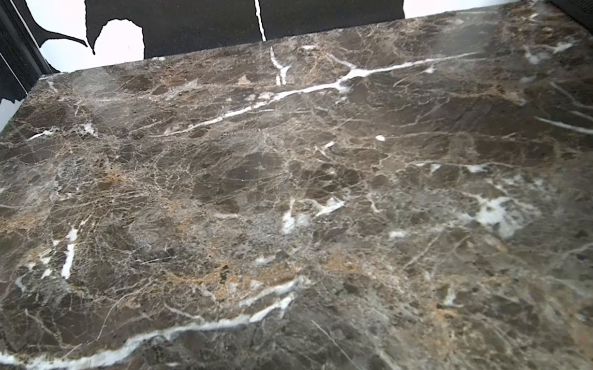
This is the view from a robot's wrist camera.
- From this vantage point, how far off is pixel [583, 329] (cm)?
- 17.0 centimetres.
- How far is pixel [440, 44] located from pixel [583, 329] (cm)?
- 25.3 centimetres.
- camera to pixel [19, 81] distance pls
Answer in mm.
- 348 millimetres.
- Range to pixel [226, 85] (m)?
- 0.319 metres.
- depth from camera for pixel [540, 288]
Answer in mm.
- 183 millimetres.
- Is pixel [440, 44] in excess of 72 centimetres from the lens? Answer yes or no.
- No.
